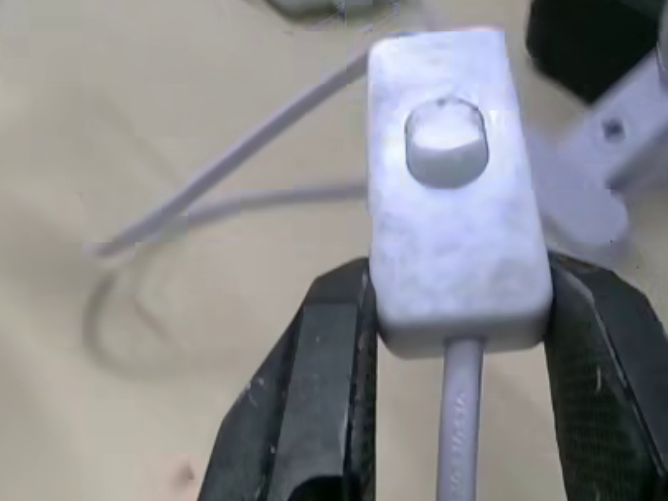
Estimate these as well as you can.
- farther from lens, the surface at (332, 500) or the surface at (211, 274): The surface at (211, 274)
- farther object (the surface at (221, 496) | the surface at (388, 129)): The surface at (388, 129)
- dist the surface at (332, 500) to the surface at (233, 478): 0.01 metres
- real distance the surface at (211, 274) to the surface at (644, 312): 0.18 metres
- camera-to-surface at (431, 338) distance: 0.09 metres
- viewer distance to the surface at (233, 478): 0.06 metres
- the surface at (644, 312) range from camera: 0.07 metres
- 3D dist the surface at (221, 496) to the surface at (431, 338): 0.04 metres
